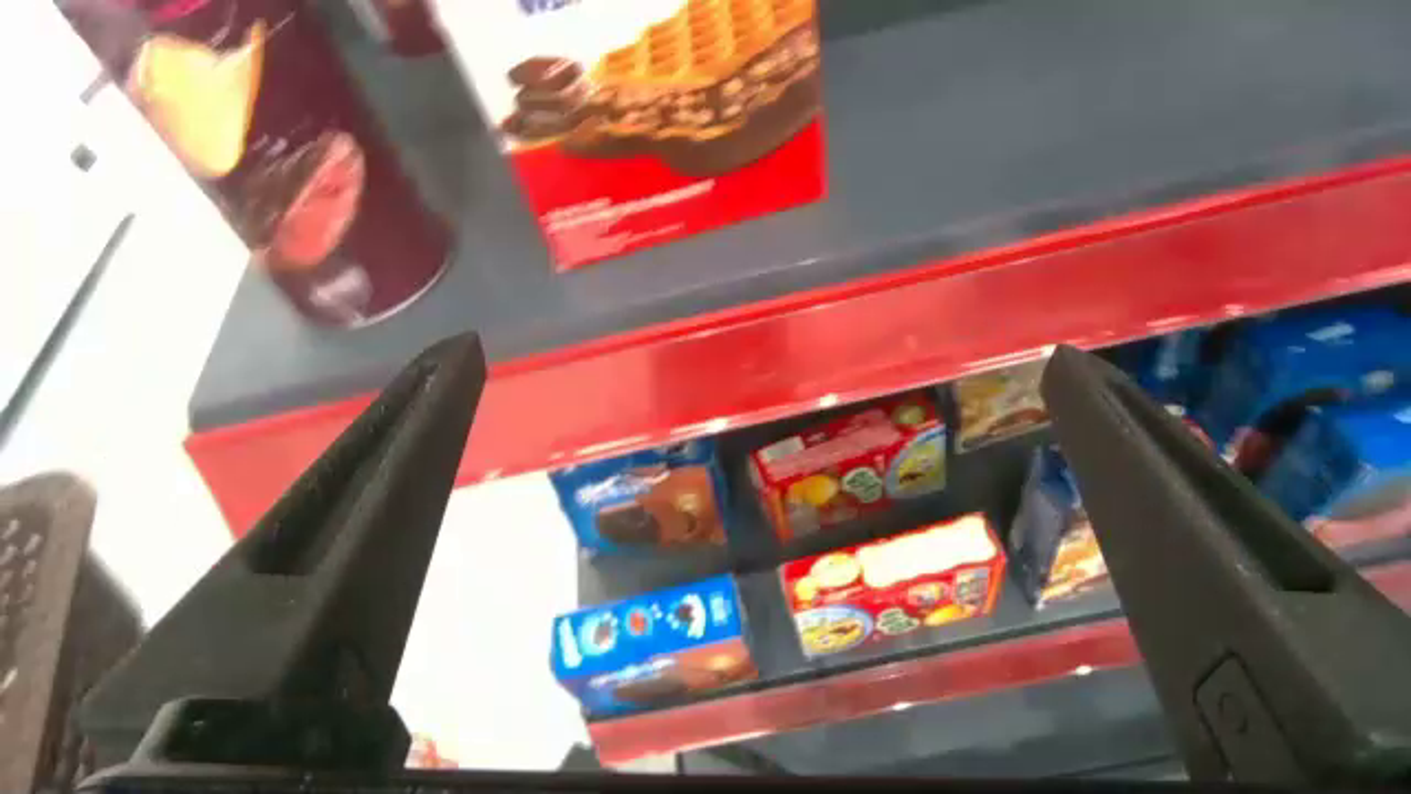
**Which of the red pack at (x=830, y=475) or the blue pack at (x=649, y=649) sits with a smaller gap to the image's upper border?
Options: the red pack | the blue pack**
the red pack

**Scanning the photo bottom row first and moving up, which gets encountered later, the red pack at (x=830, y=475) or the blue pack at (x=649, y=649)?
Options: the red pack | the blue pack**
the red pack

